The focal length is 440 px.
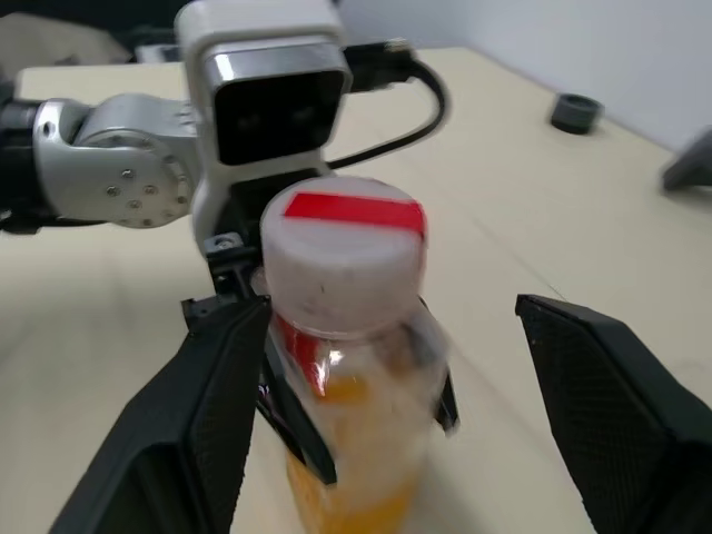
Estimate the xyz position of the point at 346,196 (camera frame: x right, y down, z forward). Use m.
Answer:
(-0.001, -0.018, 0.113)

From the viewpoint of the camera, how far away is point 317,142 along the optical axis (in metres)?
0.160

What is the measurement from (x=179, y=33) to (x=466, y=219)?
1.097 feet

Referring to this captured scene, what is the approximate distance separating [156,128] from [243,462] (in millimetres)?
181

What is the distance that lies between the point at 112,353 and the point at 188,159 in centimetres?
13.4

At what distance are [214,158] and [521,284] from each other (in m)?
0.286

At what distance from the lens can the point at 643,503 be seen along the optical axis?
6.3 centimetres

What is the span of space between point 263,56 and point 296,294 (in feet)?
0.242

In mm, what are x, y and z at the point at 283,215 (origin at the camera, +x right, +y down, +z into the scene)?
(-16, -13, 108)

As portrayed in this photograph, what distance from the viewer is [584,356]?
7.6cm

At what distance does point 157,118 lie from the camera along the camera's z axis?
0.703 feet

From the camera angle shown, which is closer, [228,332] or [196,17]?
[228,332]

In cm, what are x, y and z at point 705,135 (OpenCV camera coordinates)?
(37.9, -14.2, 46.1)

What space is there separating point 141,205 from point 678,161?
54.2cm

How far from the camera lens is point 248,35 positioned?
12.8 centimetres

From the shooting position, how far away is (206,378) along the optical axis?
66 millimetres

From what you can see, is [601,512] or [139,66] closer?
[601,512]

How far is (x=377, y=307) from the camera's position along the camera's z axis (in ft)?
0.341

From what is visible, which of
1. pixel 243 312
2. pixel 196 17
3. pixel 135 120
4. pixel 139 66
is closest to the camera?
pixel 243 312

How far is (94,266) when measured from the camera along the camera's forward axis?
1.054ft

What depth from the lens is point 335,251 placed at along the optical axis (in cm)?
9.7

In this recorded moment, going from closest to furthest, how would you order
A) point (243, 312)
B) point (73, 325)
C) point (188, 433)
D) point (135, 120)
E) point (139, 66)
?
point (188, 433)
point (243, 312)
point (135, 120)
point (73, 325)
point (139, 66)

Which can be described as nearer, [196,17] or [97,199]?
[196,17]
